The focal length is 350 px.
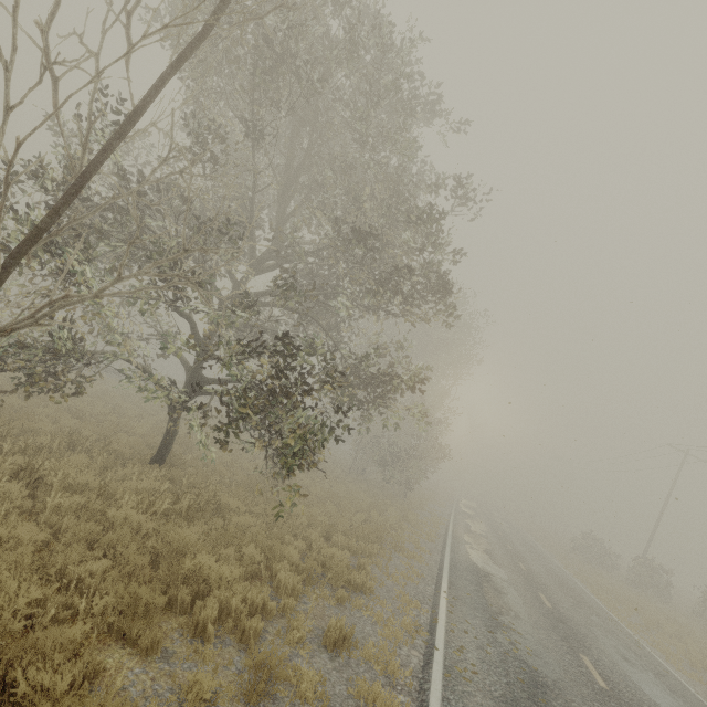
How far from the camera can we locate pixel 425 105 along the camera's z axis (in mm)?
11180

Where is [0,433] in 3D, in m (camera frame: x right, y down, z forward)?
(-8.24, 1.87, 8.26)

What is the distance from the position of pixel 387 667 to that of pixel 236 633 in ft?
8.73

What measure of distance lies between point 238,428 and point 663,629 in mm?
22927

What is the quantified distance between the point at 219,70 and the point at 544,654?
17.2 meters

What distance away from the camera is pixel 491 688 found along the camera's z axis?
6238 millimetres

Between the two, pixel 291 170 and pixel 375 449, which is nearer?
pixel 291 170

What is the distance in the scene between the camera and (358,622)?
23.4ft

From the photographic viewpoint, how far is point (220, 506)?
10086 millimetres

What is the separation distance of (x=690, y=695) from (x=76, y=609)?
1519 cm

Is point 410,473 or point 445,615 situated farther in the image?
point 410,473

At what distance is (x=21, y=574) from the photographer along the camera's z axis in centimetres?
463

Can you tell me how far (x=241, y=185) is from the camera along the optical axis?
13672 mm

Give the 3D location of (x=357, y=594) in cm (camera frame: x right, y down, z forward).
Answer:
(9, 566, 829)

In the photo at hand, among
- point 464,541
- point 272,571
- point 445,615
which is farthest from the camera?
point 464,541

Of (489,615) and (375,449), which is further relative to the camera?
(375,449)

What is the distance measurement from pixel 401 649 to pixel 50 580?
19.9ft

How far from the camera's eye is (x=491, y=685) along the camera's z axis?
634 centimetres

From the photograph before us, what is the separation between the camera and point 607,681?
27.1ft

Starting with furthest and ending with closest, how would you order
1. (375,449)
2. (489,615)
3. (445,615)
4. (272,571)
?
(375,449) → (489,615) → (445,615) → (272,571)

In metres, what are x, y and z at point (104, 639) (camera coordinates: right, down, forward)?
(-3.26, 3.74, 4.63)
